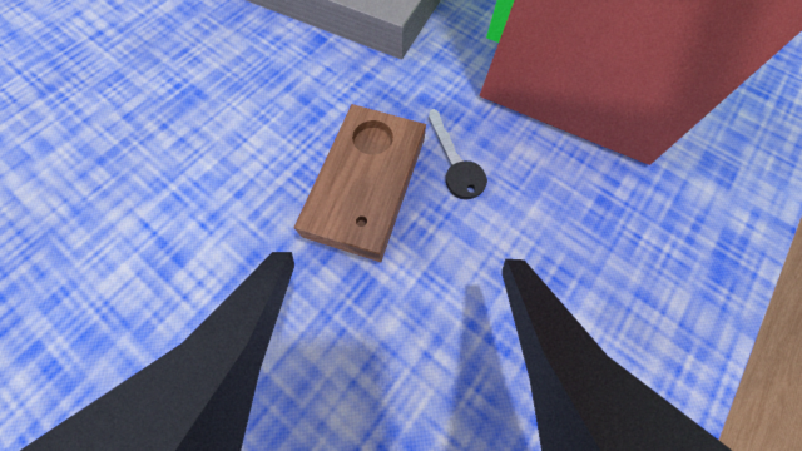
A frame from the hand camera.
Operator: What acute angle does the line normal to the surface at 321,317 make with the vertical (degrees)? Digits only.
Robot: 0
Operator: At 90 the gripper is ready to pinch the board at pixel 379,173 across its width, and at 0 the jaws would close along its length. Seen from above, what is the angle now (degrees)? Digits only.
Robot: 74
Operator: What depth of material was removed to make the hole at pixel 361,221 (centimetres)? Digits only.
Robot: 0.4
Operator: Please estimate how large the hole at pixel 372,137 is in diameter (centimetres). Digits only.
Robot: 1.8
